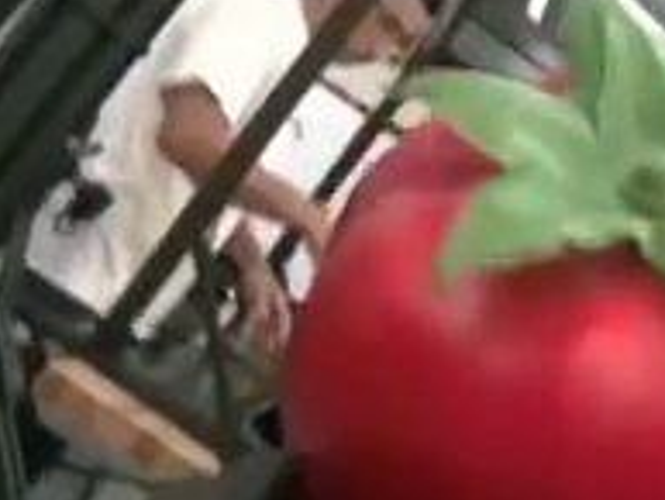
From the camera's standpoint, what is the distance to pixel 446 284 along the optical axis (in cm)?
9.1

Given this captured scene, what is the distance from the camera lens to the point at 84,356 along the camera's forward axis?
1.719 m

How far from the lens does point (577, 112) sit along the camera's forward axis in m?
0.098

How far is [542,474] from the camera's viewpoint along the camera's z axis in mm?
84

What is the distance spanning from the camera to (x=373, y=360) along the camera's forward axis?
94mm

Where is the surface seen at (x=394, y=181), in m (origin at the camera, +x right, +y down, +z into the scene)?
(0.006, -0.006, 0.104)

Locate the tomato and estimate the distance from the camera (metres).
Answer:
[649, 412], 0.082 metres

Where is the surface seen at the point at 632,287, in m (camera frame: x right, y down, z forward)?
(0.023, 0.003, 0.086)

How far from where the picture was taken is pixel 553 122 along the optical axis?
0.096 m

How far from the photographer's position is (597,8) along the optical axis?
0.335 ft

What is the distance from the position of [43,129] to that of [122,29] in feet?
0.173

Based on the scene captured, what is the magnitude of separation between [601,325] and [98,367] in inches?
65.94

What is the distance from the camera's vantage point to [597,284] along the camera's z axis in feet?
0.284

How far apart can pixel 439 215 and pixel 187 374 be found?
5.517 ft
